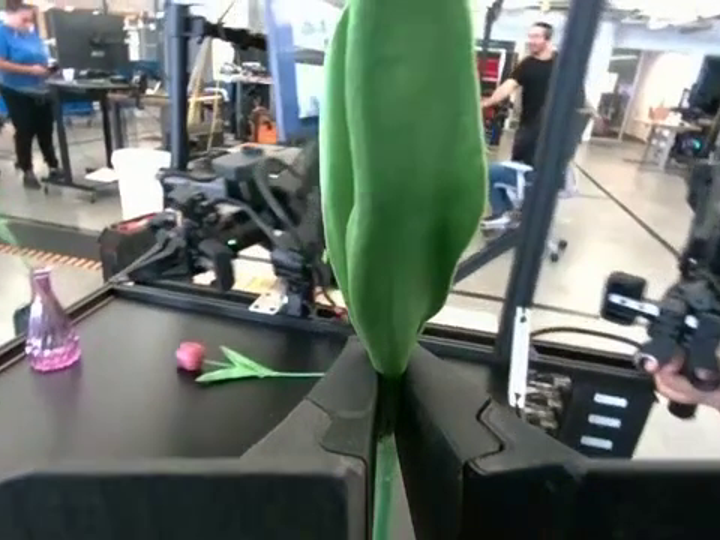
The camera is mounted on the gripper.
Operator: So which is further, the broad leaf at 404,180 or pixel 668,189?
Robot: pixel 668,189
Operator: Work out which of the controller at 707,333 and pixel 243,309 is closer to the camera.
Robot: the controller at 707,333
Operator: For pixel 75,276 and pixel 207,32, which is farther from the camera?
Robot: pixel 75,276
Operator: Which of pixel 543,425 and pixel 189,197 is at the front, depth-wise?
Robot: pixel 189,197
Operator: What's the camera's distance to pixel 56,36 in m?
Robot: 3.505 metres
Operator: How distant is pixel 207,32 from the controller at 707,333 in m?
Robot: 1.178 metres
